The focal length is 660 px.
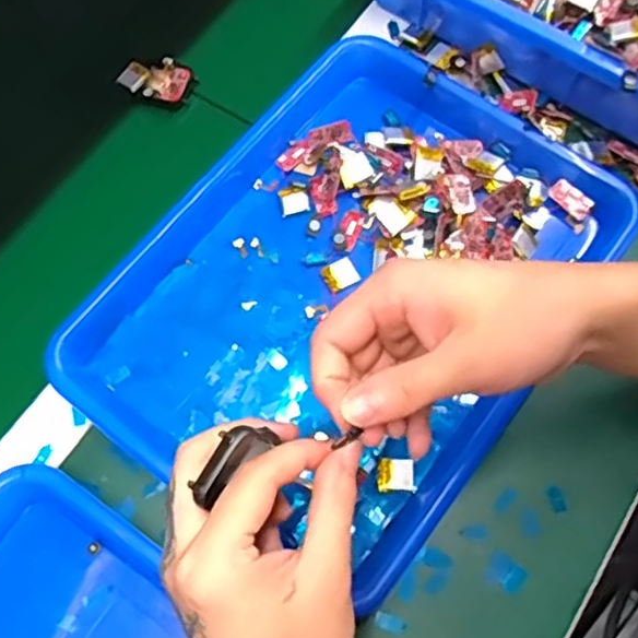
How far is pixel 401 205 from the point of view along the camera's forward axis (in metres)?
0.438

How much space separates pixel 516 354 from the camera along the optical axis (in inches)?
10.70

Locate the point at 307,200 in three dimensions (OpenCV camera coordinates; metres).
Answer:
(-0.008, -0.082, 0.460)

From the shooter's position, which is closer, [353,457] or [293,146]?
[353,457]

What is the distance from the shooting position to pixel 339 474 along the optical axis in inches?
10.98

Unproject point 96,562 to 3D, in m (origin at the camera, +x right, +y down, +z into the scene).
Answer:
(-0.128, 0.140, 0.384)

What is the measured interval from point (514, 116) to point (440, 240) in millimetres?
108

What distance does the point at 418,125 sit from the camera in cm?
49.0

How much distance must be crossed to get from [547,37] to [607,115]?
0.072 m

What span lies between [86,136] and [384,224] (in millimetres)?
709

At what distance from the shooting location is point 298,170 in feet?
1.561

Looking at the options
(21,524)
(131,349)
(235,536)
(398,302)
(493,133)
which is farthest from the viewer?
(493,133)

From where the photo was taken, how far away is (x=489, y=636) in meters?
0.370

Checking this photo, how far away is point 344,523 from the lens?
0.274m

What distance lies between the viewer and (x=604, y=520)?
0.389m

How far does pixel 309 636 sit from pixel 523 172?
1.116 ft

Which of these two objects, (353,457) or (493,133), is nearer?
(353,457)

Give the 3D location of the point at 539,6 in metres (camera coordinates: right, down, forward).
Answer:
(0.156, -0.222, 0.470)

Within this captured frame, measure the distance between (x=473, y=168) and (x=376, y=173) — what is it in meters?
0.068

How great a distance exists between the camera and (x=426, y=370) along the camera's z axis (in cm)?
27.3

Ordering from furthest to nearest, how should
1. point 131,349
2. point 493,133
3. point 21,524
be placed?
point 493,133 > point 131,349 > point 21,524

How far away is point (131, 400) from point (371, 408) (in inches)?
7.96

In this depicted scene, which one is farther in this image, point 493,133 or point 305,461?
point 493,133
